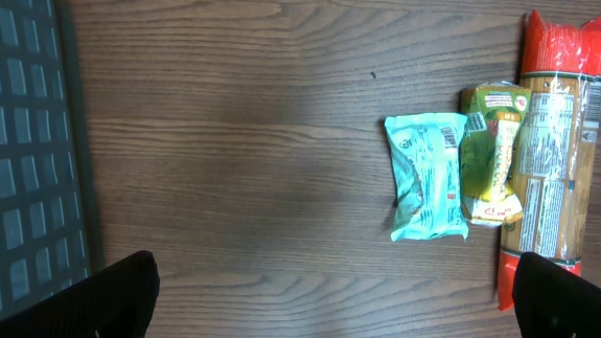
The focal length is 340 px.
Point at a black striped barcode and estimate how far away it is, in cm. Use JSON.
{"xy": [593, 116], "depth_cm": 32.7}
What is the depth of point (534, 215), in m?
0.330
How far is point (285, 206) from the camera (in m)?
0.361
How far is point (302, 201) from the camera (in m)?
0.361
